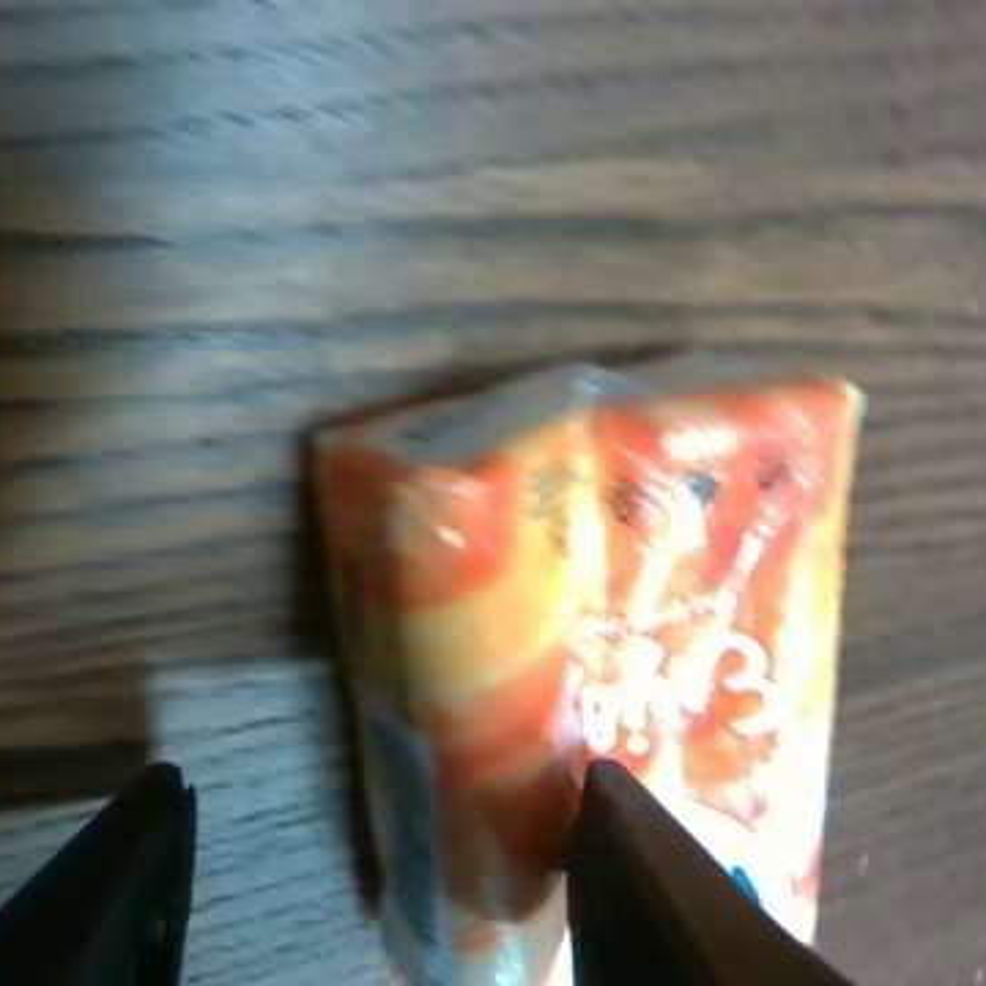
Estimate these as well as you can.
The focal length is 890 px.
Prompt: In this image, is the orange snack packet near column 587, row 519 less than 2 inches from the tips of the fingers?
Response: yep

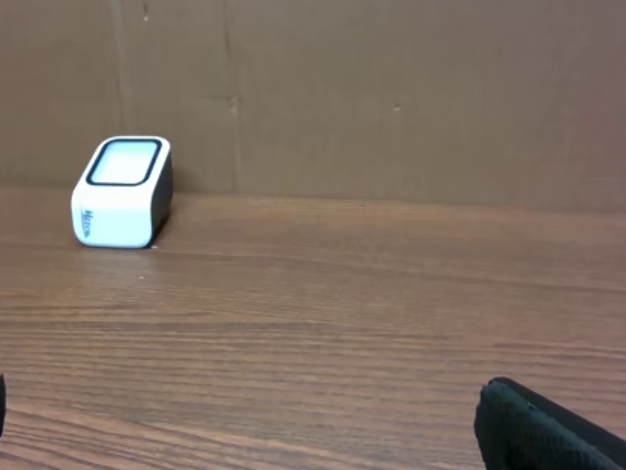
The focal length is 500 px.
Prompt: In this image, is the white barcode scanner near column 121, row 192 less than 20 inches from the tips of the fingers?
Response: yep

